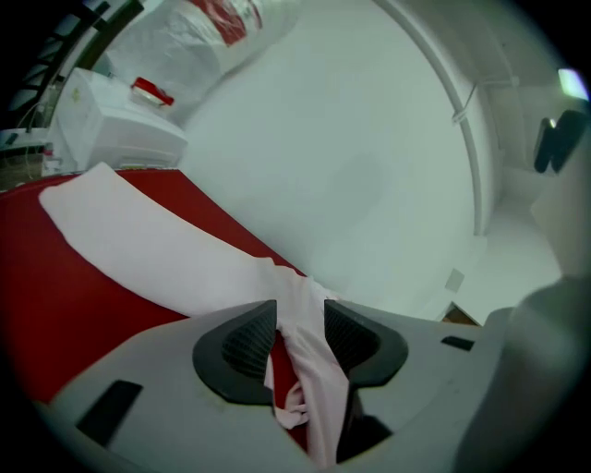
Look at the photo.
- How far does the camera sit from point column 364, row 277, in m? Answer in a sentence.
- The distance between the lens and point column 364, row 277 is 0.607 meters.
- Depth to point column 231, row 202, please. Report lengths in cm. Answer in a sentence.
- Point column 231, row 202 sits 39.3 centimeters from the camera.
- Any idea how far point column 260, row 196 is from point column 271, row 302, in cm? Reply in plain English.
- Straight-line distance, point column 260, row 196 to point column 271, row 302: 36.8 centimeters.
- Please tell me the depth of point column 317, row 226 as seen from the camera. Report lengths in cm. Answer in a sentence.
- The camera sees point column 317, row 226 at a depth of 47.5 centimeters.
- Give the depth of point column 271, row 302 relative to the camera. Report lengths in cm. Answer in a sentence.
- The z-distance from the camera to point column 271, row 302 is 9.0 centimeters.
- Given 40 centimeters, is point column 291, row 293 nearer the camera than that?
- yes
